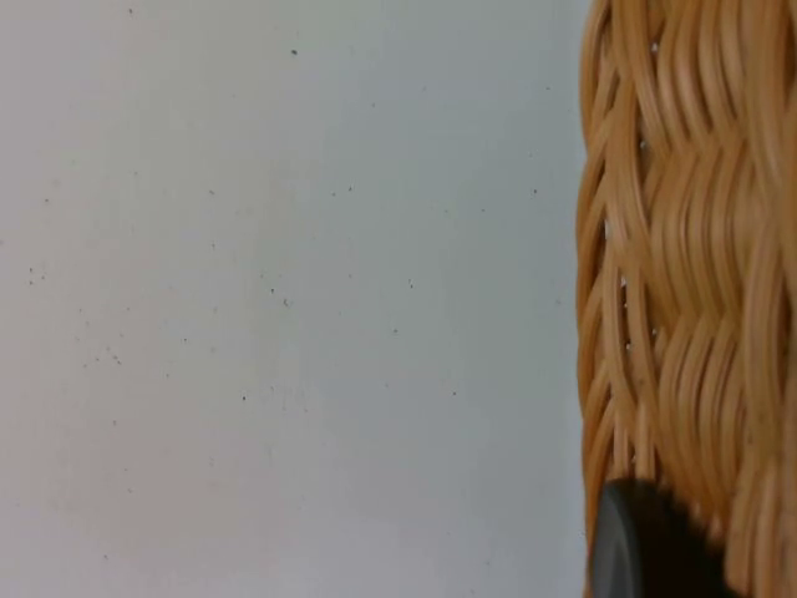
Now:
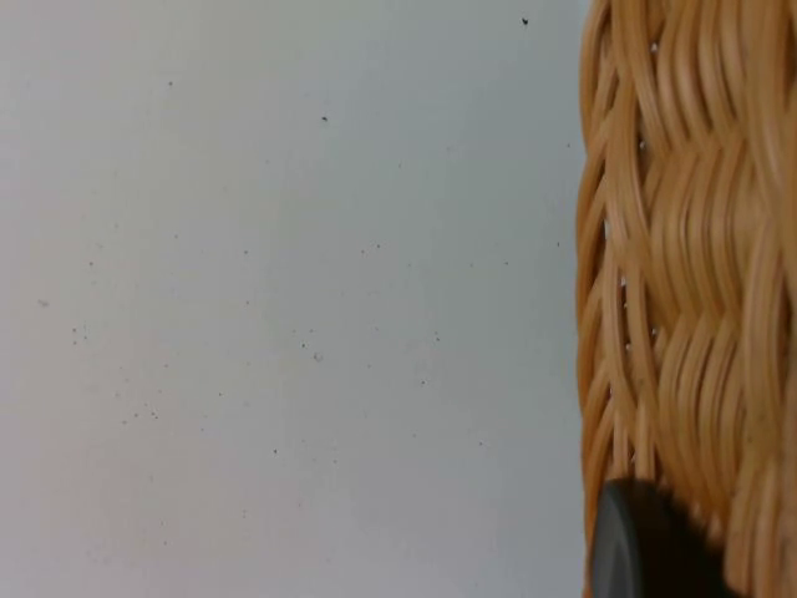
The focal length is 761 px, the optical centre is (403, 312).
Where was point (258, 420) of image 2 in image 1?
[225, 368]
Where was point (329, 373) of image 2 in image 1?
[299, 321]
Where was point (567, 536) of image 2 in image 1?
[538, 490]
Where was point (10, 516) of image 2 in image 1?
out of view
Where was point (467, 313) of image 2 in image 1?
[443, 263]
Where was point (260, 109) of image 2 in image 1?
[229, 41]
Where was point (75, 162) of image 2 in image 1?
[30, 91]
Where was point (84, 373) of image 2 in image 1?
[40, 314]
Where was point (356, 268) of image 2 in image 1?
[329, 213]
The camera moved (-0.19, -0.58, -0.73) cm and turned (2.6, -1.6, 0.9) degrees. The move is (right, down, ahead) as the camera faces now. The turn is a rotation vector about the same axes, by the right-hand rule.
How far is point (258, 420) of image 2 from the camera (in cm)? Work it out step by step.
Match in image 1: (225, 368)
Lens distortion: small
Without the rotation = (225, 368) rotated by (-2.6, 1.6, -0.9) degrees = (248, 405)
Parallax in y = 405 - 420 = -15 px
Pixels from centre = 405 - 312 = 93 px
Depth = (focal length * move down - pixels from centre * move ahead) / parallax = (761 * (-0.58) - 93 * (-0.73)) / (-15) = (-441.38 - (-67.89)) / (-15) = -373.49 / (-15) = 24.9 cm
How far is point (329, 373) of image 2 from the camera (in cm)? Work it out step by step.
Match in image 1: (299, 321)
Lens distortion: small
Without the rotation = (299, 321) rotated by (-2.6, 1.6, -0.9) degrees = (321, 357)
Parallax in y = 357 - 373 = -16 px
Pixels from centre = 357 - 312 = 45 px
Depth = (focal length * move down - pixels from centre * move ahead) / parallax = (761 * (-0.58) - 45 * (-0.73)) / (-16) = (-441.38 - (-32.85)) / (-16) = -408.53 / (-16) = 25.5 cm
